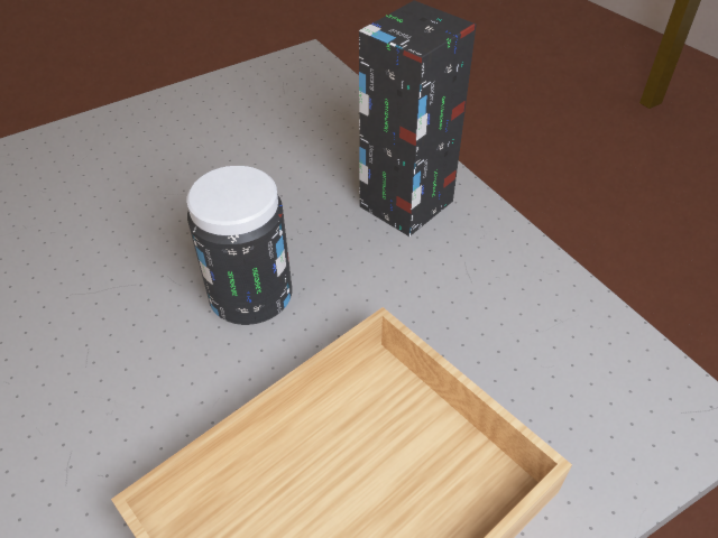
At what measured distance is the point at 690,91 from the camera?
249.4 centimetres

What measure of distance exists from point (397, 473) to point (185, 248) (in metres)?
0.316

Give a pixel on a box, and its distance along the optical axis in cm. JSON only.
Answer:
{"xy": [412, 112], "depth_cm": 57.3}

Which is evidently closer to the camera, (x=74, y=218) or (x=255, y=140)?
(x=74, y=218)

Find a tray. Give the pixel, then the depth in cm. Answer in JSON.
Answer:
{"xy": [355, 455], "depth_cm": 51.1}

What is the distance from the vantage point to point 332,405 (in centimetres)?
54.1

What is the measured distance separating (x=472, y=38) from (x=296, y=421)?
0.354 metres

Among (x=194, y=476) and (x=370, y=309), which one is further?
(x=370, y=309)

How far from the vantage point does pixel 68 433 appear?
0.527 meters

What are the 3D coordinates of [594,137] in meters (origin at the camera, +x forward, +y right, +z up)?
(2.308, 0.802, 0.451)

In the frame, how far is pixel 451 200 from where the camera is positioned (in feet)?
2.321

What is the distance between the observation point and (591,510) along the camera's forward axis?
48.5cm

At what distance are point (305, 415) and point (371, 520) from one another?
0.100 meters

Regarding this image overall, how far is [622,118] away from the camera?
2383 mm

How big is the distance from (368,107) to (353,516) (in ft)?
1.147

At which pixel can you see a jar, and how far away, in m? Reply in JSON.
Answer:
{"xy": [240, 243], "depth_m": 0.520}

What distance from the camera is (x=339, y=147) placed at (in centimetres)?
77.9

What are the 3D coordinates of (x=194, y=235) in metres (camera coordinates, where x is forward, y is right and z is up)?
(0.532, -0.132, 0.027)

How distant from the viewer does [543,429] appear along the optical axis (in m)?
0.529

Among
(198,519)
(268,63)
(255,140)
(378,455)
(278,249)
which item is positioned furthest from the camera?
(268,63)
